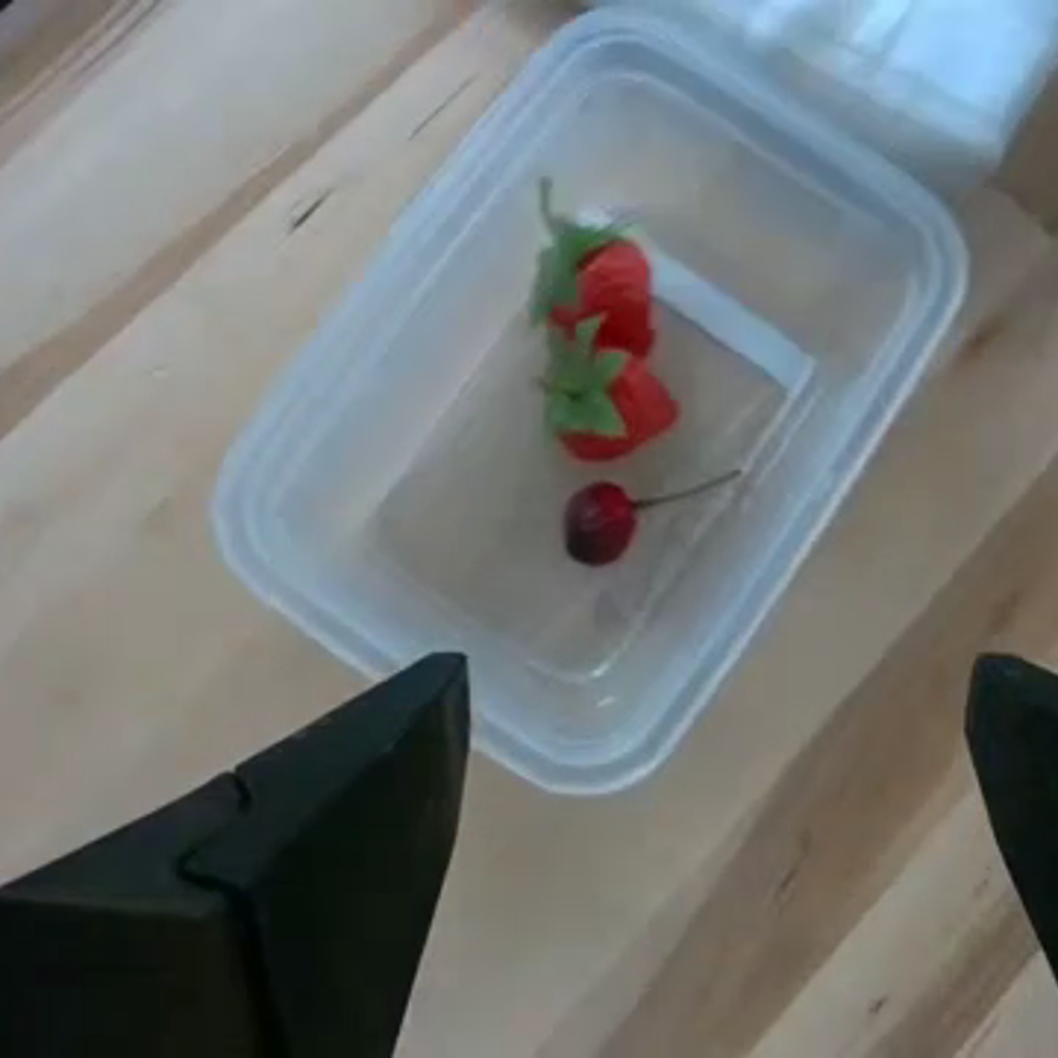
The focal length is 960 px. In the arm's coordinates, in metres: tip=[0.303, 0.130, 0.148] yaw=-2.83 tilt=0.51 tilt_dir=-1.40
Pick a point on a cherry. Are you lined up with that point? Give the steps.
Cherry: at (603, 524)
Where the gripper would land: (663, 697)
Gap right in the picture ≈ -0.012 m
Gap up in the picture ≈ 0.046 m
Picture right, in the arm's axes = (cos(yaw), sin(yaw)) = (cos(-2.83), sin(-2.83)) = (-0.952, -0.307)
Picture up, in the arm's axes = (-sin(yaw), cos(yaw)) = (0.307, -0.952)
Move = gap right × picture right + gap up × picture up = -0.012 × (-0.952, -0.307) + 0.046 × (0.307, -0.952) = (0.026, -0.040) m
New position = tip + move = (0.303, 0.130) + (0.026, -0.040) = (0.329, 0.090) m
Length of the move = √(0.026² + (-0.040)²) = 0.048 m
Lined up (within 0.02 m)? 0.048 ≥ 0.02, so no
